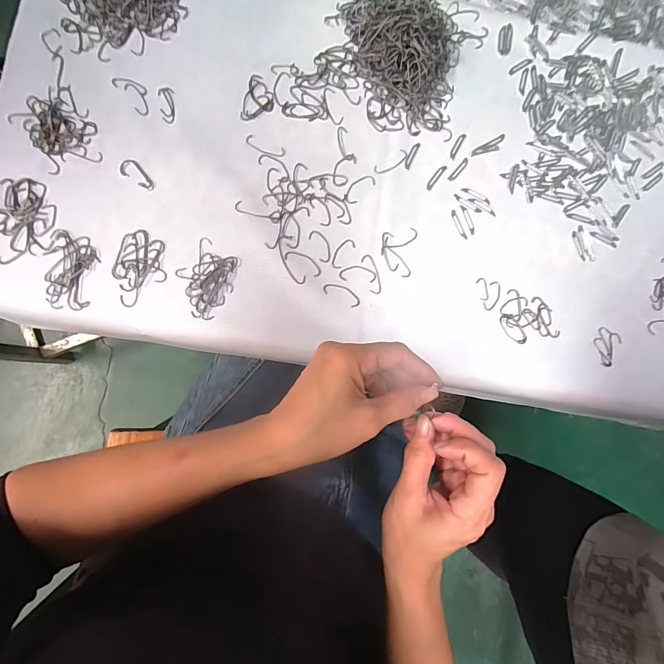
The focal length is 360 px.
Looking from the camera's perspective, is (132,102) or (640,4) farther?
(640,4)

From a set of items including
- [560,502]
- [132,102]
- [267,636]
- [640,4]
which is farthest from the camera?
[560,502]

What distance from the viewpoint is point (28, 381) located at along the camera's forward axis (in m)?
1.061

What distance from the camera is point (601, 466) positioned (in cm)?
113.0

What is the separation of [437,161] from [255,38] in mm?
233

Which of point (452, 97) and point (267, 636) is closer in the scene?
point (267, 636)

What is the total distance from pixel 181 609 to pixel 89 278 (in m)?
0.301

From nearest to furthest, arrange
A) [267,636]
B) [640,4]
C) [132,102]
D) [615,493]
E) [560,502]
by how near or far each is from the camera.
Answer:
[267,636], [132,102], [640,4], [560,502], [615,493]

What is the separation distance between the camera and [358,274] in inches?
14.45

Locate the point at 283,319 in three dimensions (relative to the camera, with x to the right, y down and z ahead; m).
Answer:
(-0.047, -0.013, 0.353)

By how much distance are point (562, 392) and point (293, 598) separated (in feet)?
1.090

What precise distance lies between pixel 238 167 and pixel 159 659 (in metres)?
0.428

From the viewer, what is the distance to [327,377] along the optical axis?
8.85 inches

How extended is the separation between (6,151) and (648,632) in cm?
72.0

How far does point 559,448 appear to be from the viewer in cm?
117.2

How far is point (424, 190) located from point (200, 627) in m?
0.452

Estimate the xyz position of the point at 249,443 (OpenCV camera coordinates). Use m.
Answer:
(-0.052, 0.070, 0.225)

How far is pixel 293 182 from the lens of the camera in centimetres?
36.8

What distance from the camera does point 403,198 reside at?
0.377 metres

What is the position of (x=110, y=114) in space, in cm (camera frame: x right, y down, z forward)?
(-22.1, -21.7, 35.7)

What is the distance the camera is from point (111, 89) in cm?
35.8

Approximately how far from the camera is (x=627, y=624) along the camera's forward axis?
1.070 feet

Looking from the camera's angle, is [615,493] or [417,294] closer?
[417,294]
